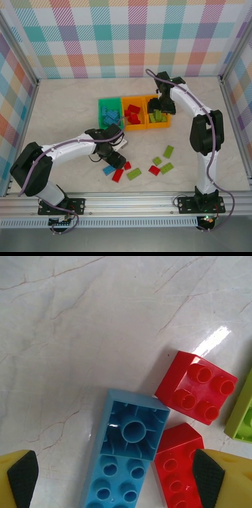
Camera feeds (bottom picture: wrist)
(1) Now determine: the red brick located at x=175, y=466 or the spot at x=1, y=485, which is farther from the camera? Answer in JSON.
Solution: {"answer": "red brick located at x=175, y=466"}
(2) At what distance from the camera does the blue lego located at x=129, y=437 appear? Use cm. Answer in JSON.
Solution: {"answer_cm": 11.2}
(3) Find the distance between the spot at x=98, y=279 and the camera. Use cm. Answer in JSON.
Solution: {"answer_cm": 10.8}
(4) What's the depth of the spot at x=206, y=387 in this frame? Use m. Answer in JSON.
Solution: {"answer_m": 0.115}
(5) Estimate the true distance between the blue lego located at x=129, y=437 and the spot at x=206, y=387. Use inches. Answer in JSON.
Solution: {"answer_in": 2.0}
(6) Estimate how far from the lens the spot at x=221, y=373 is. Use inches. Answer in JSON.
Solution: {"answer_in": 4.5}
